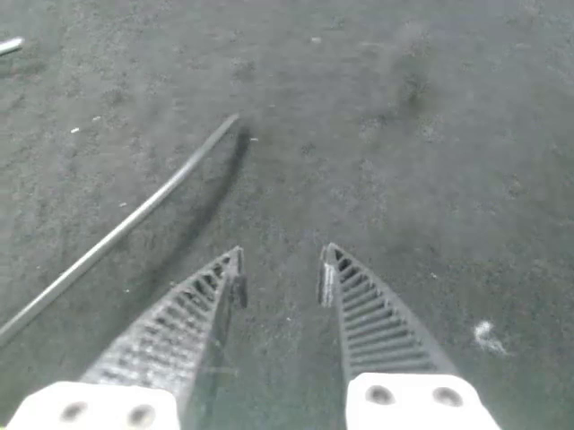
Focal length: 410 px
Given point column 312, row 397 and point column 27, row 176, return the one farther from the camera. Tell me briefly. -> Looks like point column 27, row 176.
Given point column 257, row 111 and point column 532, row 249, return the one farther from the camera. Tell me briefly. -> Looks like point column 257, row 111.
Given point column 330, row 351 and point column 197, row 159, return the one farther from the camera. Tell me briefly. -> Looks like point column 197, row 159.
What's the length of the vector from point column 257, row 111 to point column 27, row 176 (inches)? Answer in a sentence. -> My estimate is 4.3 in.
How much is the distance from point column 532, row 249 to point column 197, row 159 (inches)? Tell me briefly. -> About 5.6 in.
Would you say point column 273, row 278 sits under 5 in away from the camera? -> No
